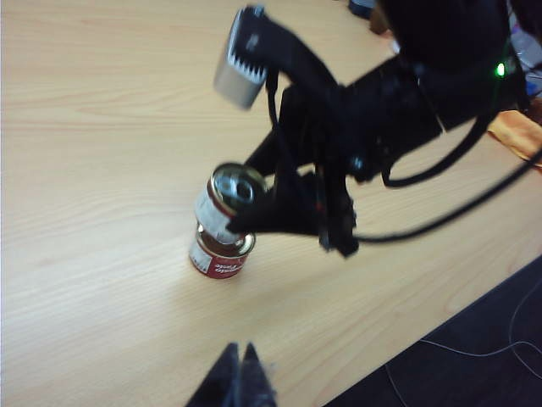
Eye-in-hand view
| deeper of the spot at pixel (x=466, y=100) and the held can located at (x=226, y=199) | held can located at (x=226, y=199) |
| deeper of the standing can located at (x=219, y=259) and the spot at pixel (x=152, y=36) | spot at pixel (x=152, y=36) |
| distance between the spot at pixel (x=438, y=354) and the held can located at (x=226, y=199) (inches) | 46 |
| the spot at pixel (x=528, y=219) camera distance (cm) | 64 |
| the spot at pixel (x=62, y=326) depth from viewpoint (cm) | 28 |
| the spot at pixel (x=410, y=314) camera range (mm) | 408 |
